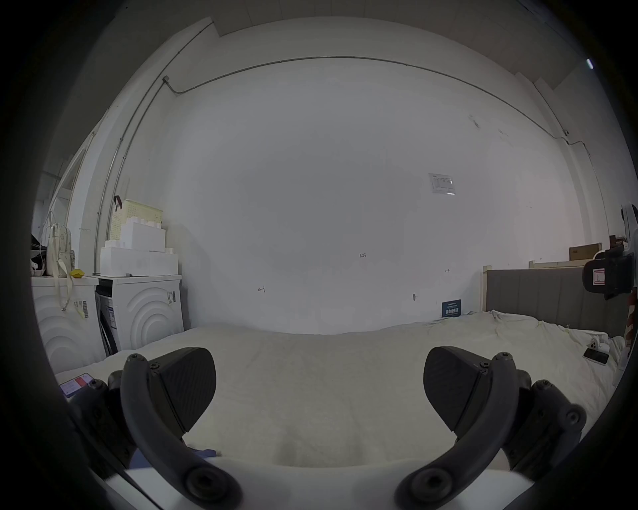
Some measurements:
[request] How far back from the lens is the point at (286,318)? Use mm.
[reply] 1139 mm
[request] What's the depth of the point at (206,241) in this frame? Use mm.
[reply] 1211 mm
[request] From the camera, how far is the point at (223,276)? Use mm.
[reply] 1185 mm
[request] How far off is the point at (223,276) from the point at (454,252)? Use mm.
[reply] 1617 mm
[request] I want to know how far the point at (454,252) is from the camera. Use mm.
[reply] 1114 mm
[request] the point at (470,232) further than 710 mm from cam
[reply] yes
[request] how far apart the point at (470,232) and the point at (199,233)
Use mm.
[reply] 2027 mm
[request] For the log: distance between the point at (206,241) and the point at (286,318)? Use mm.
[reply] 797 mm
